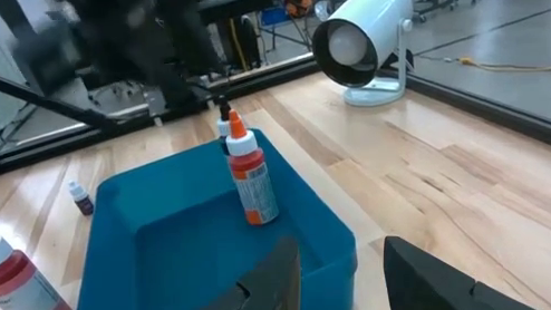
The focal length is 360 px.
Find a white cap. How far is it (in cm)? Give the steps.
Position in the image: (243, 145)
Endpoints: (227, 148), (255, 140)
Span in pixels = sqrt((255 - 227)**2 + (148 - 140)**2) = 29 px
Real span ~ 2.7 cm
Distance = focal length * real span / span in pixels = 360 * 2.7 / 29 = 33.5 cm
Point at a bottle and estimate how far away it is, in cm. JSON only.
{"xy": [8, 278], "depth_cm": 27.6}
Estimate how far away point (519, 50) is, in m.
2.985
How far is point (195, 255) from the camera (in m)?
0.366
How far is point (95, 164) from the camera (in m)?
0.608
